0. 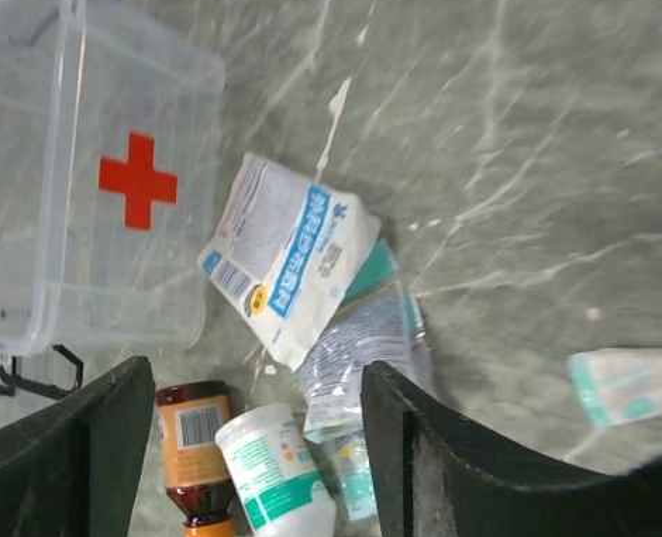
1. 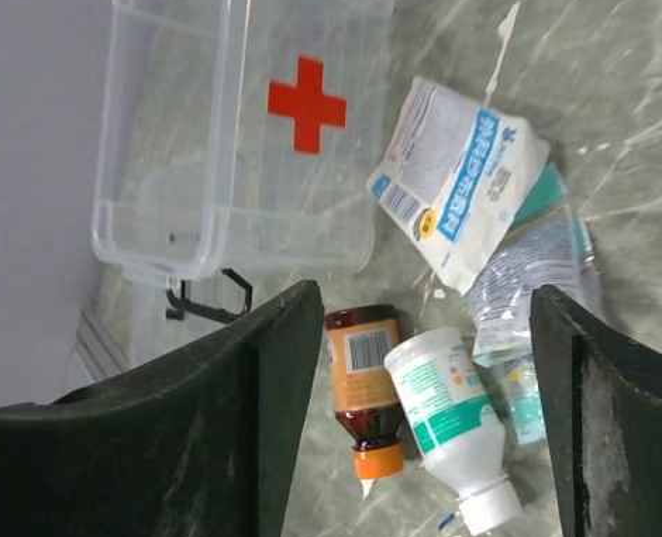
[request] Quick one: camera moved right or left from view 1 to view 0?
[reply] Right.
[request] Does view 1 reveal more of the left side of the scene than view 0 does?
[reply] Yes.
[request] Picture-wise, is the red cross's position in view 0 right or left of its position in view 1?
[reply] Left.
